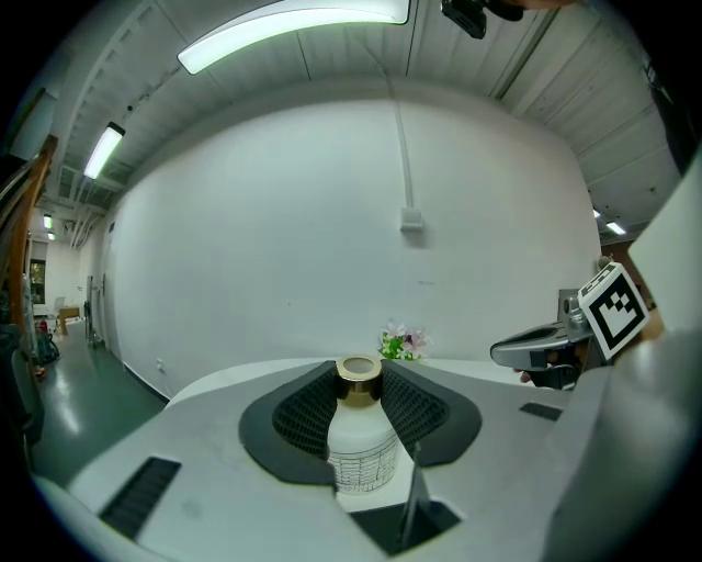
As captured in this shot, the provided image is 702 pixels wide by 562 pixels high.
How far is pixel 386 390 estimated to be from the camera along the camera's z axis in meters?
0.095

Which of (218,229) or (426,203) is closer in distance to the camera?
(426,203)

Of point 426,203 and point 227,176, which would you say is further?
point 227,176

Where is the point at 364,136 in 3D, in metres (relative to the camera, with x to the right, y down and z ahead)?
(0.059, -0.746, 0.695)

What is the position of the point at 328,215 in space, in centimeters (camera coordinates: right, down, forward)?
(-10.8, -28.4, 68.7)

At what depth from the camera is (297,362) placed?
0.584 meters

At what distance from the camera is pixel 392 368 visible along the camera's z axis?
94 millimetres

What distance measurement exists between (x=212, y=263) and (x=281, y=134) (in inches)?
32.64

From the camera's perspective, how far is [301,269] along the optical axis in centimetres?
68.4

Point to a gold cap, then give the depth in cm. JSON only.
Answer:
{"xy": [359, 375], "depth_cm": 9.5}

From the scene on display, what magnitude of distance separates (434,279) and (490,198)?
544 mm

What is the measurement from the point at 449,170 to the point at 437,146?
16.1cm

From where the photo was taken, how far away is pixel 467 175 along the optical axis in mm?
654

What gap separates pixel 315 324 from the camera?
2.200 feet

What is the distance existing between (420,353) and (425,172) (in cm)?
77.2

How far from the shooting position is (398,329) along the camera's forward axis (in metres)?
0.443

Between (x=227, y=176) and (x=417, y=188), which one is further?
(x=227, y=176)

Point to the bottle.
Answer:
(361, 448)

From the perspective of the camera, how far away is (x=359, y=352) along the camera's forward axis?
0.655 metres
